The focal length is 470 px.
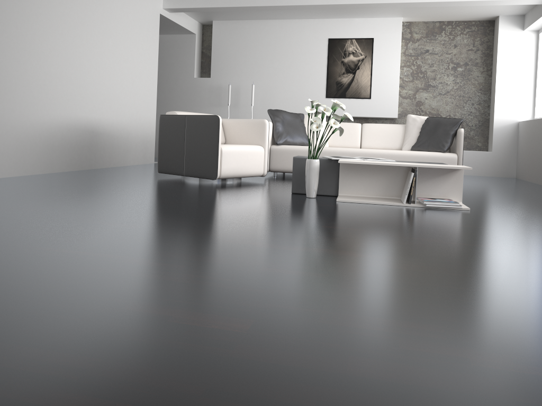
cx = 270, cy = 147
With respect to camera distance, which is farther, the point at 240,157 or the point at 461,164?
the point at 461,164

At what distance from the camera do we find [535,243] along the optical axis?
2336 millimetres

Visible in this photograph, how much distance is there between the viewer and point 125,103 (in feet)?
20.4

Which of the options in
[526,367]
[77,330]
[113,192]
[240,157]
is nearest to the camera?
[526,367]

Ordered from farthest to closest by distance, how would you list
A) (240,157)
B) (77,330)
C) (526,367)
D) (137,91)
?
(137,91) > (240,157) > (77,330) > (526,367)

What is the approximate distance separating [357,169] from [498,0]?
3733 millimetres

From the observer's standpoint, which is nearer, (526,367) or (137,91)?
(526,367)

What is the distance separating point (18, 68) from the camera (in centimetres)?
436

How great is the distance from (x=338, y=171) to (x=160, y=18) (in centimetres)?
471

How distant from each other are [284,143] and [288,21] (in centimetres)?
319

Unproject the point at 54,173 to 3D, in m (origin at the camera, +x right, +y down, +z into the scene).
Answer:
(-2.24, 0.28, 4.83)

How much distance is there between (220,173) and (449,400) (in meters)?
3.63

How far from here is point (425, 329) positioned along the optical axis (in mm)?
1198

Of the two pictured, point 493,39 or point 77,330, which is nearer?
point 77,330

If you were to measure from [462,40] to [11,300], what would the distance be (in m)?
7.70

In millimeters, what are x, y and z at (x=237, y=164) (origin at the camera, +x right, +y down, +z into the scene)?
(-324, 167, 4559)

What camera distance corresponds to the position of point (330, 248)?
2.05m

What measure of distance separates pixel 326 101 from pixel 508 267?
614 centimetres

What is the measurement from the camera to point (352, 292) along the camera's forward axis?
4.82ft

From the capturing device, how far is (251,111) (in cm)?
816

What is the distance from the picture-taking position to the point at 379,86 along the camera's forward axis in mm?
7648

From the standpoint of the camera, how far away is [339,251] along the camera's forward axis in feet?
6.52

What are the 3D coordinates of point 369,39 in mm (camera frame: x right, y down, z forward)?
(1617, -1768, 7674)
